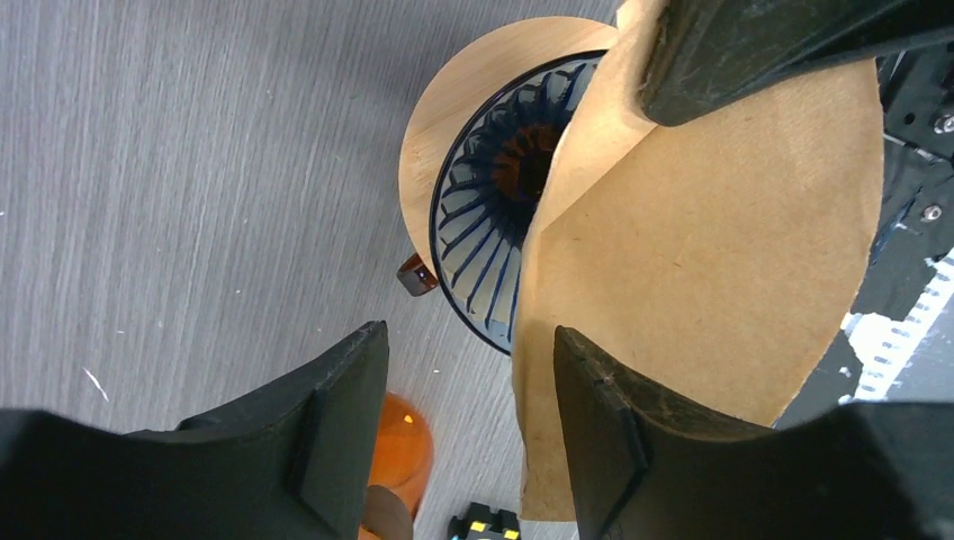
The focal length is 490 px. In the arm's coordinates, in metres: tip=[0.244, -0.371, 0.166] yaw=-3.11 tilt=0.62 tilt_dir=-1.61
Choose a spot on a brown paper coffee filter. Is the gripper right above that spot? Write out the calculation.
Brown paper coffee filter: pixel (696, 258)
Going straight down, the gripper lands at: (459, 240)
Offset right in the picture ≈ 0.059 m
Offset up in the picture ≈ 0.026 m, after correcting for the viewing angle (in raw pixels, the point is below the landing spot)
Picture right, in the arm's axes = (cos(yaw), sin(yaw)) = (cos(-3.11), sin(-3.11)) = (-1.000, -0.032)
Picture up, in the arm's axes = (-sin(yaw), cos(yaw)) = (0.032, -1.000)
Move = offset right × picture right + offset up × picture up = 0.059 × (-1.000, -0.032) + 0.026 × (0.032, -1.000) = (-0.058, -0.028) m
Goal = tip + move = (0.244, -0.371) + (-0.058, -0.028) = (0.186, -0.399) m
Length of the move = √((-0.058)² + (-0.028)²) = 0.064 m
Lined up (within 0.02 m)? 0.064 ≥ 0.02, so no
